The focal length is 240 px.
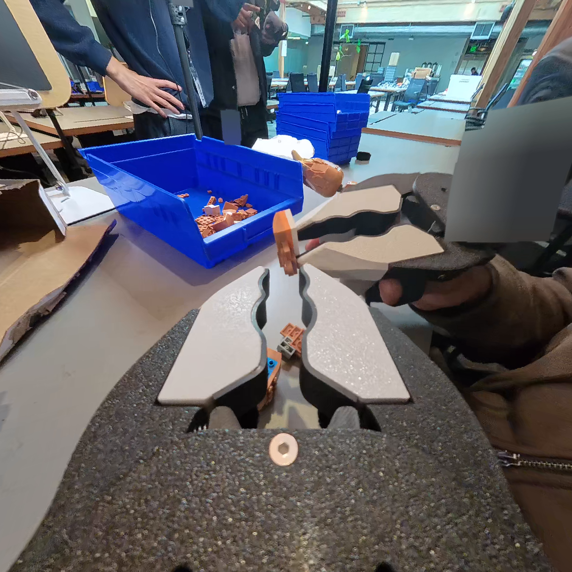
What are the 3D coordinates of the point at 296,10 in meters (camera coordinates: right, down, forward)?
(0.212, -5.683, 4.957)

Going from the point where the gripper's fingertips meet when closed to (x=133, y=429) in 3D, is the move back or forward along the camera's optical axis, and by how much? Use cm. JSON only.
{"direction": "back", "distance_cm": 8.7}

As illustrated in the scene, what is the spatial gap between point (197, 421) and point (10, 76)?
2.041 ft

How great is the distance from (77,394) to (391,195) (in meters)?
0.29

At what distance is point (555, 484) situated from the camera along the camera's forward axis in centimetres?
13.8

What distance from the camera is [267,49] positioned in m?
1.10

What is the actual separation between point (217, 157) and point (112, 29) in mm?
698

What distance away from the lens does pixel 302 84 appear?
4.18 m

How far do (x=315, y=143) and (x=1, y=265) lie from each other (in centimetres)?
91.9

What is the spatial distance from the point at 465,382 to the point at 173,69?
3.813ft

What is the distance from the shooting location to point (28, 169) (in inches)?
51.51

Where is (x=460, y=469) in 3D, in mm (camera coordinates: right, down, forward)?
(36, 38, 50)

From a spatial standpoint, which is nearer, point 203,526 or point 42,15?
point 203,526

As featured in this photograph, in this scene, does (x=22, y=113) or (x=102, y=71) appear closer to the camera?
(x=102, y=71)

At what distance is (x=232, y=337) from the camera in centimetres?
8.2

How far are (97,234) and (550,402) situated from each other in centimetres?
53.7

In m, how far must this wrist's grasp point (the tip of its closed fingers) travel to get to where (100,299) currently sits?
0.26

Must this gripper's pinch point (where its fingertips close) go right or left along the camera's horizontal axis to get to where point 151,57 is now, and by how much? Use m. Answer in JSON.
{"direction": "left", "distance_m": 0.436}

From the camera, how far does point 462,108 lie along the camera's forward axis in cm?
384.2

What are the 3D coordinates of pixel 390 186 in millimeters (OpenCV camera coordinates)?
(79, -75, 181)

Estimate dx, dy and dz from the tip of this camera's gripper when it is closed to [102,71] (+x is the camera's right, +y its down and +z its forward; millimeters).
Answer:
(-547, -633, 574)

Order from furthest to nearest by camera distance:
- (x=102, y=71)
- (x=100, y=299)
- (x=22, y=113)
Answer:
(x=22, y=113), (x=102, y=71), (x=100, y=299)

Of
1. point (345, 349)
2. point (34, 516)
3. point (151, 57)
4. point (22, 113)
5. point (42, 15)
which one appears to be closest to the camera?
point (345, 349)

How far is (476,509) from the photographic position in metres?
0.04

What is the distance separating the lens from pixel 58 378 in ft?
0.69

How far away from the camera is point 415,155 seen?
1.16m

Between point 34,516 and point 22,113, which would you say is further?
point 22,113
